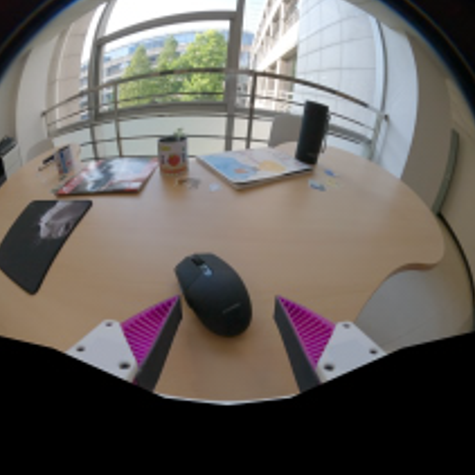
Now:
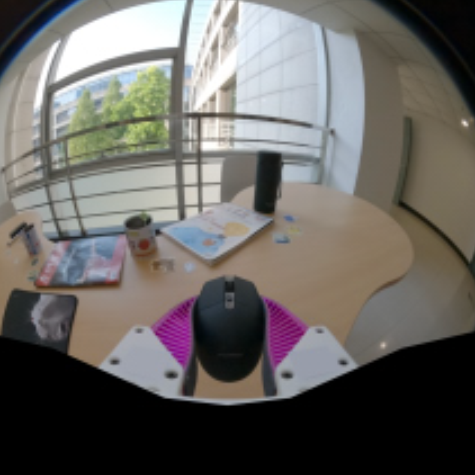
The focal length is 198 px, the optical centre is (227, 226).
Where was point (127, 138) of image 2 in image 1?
[179, 87]
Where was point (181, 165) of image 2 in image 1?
[232, 118]
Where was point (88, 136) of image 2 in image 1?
[140, 81]
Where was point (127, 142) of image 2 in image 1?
[179, 91]
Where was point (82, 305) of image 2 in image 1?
[95, 207]
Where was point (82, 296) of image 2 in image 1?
[98, 200]
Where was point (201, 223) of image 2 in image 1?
[238, 156]
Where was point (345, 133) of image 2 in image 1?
[398, 122]
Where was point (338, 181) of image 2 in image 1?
[386, 167]
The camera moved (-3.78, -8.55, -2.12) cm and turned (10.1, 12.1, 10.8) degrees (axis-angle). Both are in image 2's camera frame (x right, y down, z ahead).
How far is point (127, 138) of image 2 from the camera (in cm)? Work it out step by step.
In image 1: (179, 87)
Lens distortion: too large to triangulate
Depth by eye ≈ 146.7 cm
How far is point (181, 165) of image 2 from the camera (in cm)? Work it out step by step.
In image 1: (232, 118)
Lens distortion: too large to triangulate
Depth by eye ≈ 167.8 cm
